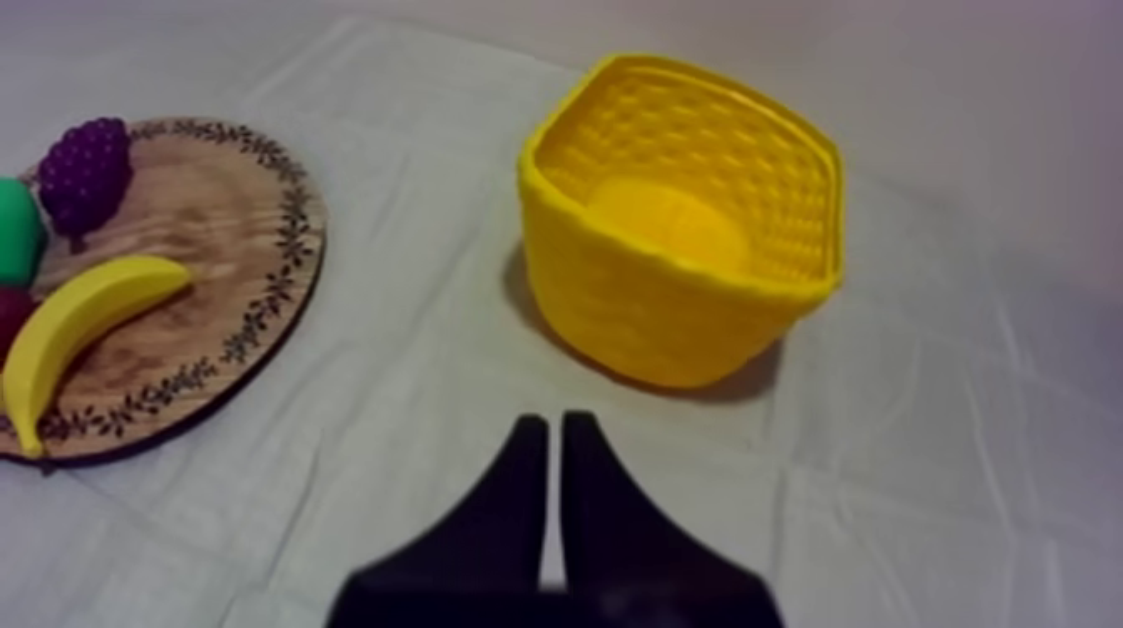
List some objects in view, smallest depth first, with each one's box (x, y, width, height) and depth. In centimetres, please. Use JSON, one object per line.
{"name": "yellow toy banana", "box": [2, 256, 189, 202], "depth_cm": 30.1}
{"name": "purple toy grapes", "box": [38, 119, 96, 128], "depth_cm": 33.7}
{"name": "round wooden board", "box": [33, 119, 293, 345], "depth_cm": 40.2}
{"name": "yellow basket", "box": [520, 55, 322, 332], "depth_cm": 48.8}

